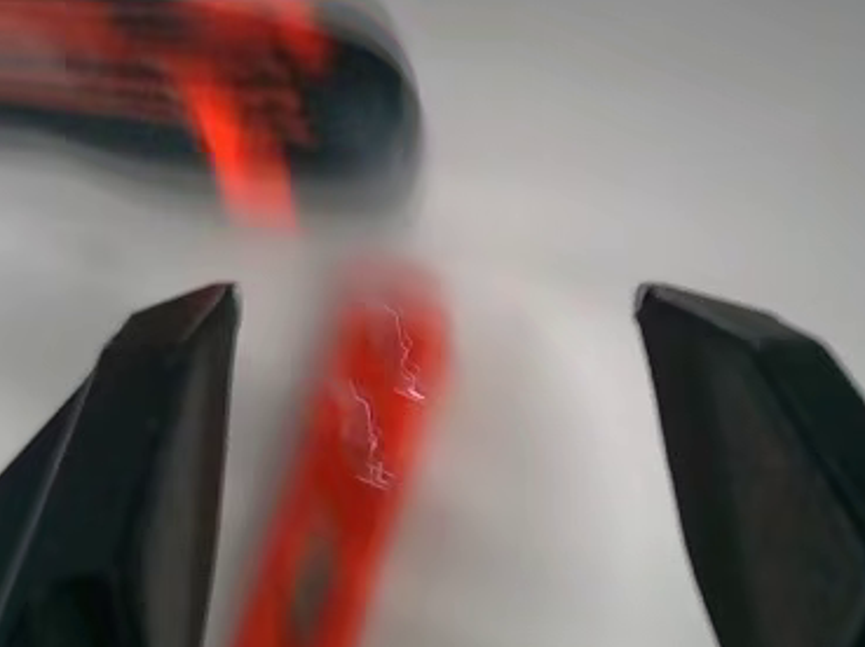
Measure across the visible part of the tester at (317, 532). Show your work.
Physical size ≈ 1.7 cm
Opposite edges: (272, 518), (383, 554)
Size in the image = √((383 − 272)² + (554 − 518)²) = 117 px
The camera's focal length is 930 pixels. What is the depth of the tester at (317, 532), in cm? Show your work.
Distance from the camera = focal length × physical size / size in the image = 930 × 1.7 / 117 = 13.5 cm
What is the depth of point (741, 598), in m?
0.08
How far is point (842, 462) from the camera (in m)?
0.07
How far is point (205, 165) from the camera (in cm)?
14.1
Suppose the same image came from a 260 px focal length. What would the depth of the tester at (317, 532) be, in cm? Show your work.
Distance from the camera = focal length × physical size / size in the image = 260 × 1.7 / 117 = 3.8 cm
